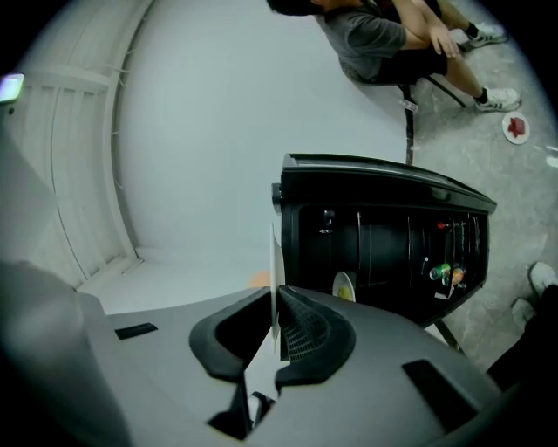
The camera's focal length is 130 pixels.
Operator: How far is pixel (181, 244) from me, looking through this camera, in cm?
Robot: About 97.0 cm.
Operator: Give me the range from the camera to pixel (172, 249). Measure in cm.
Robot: Roughly 99.5 cm from the viewpoint.
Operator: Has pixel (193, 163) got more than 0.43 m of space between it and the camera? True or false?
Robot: True
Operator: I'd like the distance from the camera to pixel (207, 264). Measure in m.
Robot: The depth is 1.009 m.
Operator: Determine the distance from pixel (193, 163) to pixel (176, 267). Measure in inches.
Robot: 37.2 in
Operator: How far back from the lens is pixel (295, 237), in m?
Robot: It's roughly 0.241 m from the lens.
